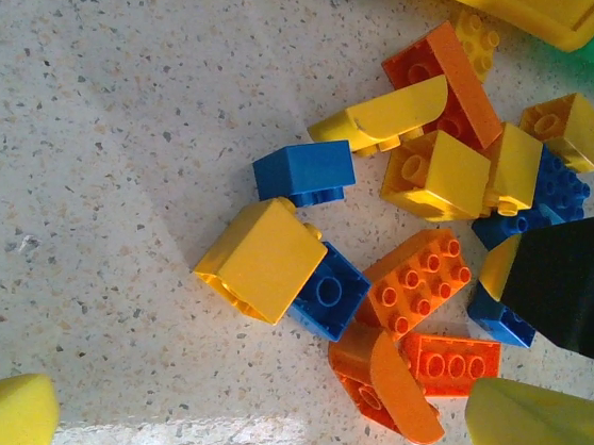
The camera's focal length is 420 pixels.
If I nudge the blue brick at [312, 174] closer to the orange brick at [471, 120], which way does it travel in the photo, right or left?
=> right
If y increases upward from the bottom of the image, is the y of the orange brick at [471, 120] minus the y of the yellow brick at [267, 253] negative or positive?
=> positive
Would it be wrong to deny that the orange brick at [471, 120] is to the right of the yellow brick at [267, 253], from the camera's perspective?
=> yes
